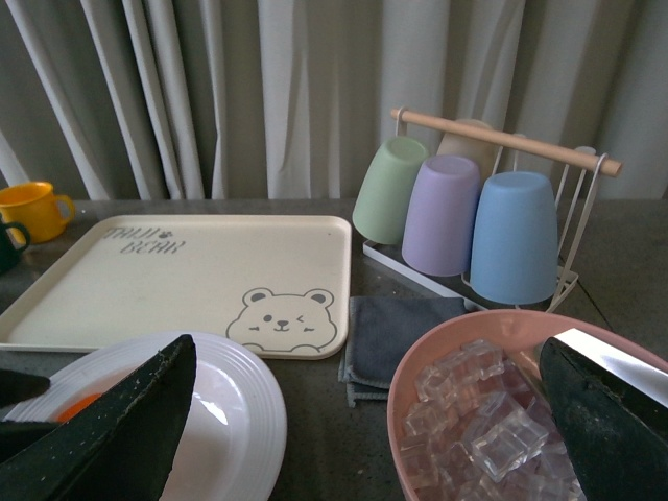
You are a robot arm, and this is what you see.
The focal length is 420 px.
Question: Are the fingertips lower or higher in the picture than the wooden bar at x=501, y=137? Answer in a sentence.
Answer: The fingertips are lower in the picture.

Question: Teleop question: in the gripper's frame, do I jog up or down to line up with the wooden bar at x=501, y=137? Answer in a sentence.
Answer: To aim directly at the wooden bar at x=501, y=137, the end effector must shift, in its own frame, down.

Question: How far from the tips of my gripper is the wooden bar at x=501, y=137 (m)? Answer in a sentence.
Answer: From the fingertips, the distance to the wooden bar at x=501, y=137 comes to 0.374 meters.

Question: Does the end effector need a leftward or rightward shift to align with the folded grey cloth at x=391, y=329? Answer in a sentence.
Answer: In the photo, the folded grey cloth at x=391, y=329 is found to the right of the gripper.

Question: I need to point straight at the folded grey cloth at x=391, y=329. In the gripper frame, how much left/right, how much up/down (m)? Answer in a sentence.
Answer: Aligning the claw with the folded grey cloth at x=391, y=329 in the gripper's own frame takes 0.048 meters right and 0.200 meters down.

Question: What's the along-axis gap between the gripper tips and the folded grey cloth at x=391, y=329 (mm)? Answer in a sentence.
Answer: In the gripper's forward direction, the gap from the tips to the folded grey cloth at x=391, y=329 measures 244 millimeters.

